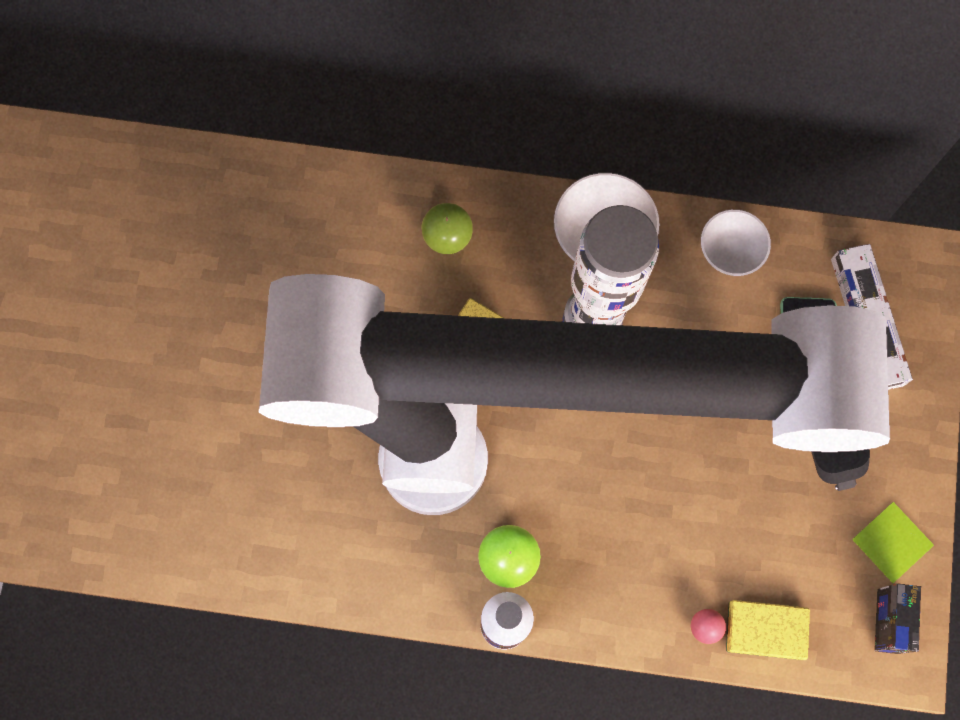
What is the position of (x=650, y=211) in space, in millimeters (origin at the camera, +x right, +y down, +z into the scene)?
(226, -197, 1795)

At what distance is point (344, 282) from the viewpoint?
3.887ft

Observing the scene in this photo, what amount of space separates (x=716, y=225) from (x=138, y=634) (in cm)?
141.8

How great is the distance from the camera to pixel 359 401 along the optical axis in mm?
1173

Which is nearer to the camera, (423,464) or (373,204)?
(423,464)

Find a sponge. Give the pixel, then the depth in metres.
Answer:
[768, 630], 1.670 metres

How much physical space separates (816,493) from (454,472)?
50.7 centimetres

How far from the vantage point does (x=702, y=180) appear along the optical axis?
2235mm

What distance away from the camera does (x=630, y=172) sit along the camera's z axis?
2244 mm

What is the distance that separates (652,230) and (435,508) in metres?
0.484

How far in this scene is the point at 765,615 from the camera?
1.674 m

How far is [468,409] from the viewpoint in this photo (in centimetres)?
156.4

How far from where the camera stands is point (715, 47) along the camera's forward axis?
1801 millimetres

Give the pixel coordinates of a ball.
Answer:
(708,626)

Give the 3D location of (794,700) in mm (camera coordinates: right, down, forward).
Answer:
(595, 644, 2556)

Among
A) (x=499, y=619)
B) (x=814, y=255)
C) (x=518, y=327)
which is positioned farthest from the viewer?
(x=814, y=255)

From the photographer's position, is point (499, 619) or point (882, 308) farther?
point (882, 308)

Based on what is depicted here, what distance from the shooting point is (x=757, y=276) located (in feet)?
5.937

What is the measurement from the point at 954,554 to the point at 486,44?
1.435 m
